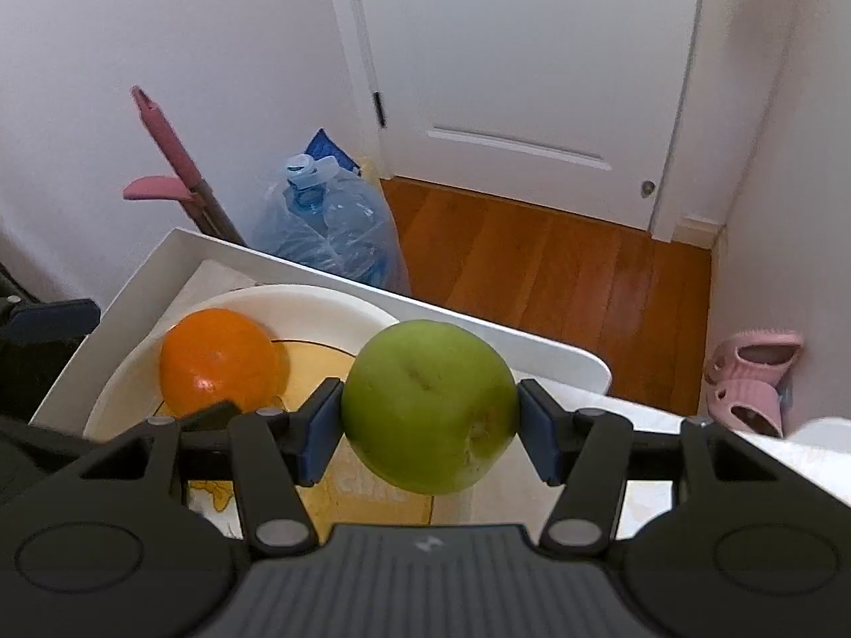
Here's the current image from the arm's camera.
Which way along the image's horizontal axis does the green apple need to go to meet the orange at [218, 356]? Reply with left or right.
Left.

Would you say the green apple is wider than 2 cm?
Yes.

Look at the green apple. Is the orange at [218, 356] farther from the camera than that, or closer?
Farther.

